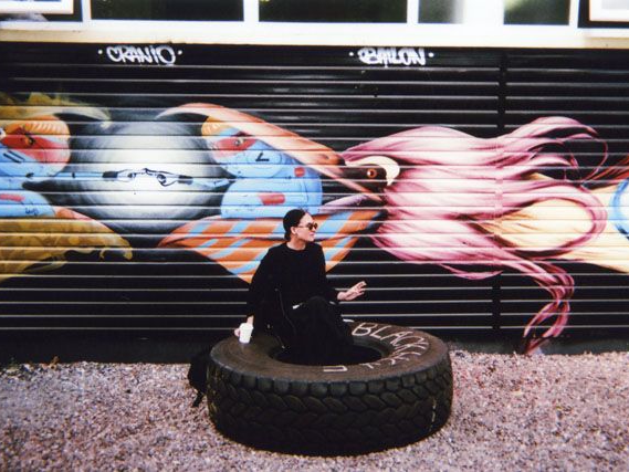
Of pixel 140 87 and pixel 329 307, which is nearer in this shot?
pixel 329 307

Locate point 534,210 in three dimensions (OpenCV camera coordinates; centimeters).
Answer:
(212, -24, 519)

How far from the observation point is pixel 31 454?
133 inches

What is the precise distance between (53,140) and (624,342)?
19.2ft

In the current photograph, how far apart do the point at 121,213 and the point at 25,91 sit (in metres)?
1.41

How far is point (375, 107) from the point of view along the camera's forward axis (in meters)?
5.10

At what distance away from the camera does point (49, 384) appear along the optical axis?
4.63 m

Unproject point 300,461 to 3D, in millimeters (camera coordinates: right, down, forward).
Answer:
(-87, 1366, 3245)

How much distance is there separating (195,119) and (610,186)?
4035mm

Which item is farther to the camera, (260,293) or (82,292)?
(82,292)

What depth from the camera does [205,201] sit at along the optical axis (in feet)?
16.6

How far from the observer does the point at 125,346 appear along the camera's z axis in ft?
16.9

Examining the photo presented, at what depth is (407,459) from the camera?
3.26 m

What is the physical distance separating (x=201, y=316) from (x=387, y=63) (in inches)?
117

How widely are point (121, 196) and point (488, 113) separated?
3562 millimetres

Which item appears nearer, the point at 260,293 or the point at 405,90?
the point at 260,293

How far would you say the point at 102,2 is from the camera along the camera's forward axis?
499cm

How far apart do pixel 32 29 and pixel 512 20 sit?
445 centimetres

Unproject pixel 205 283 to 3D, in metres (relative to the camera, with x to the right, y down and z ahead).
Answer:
(-1.05, 0.46, 5.13)

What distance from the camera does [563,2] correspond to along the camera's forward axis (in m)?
5.14

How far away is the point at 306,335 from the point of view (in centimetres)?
376
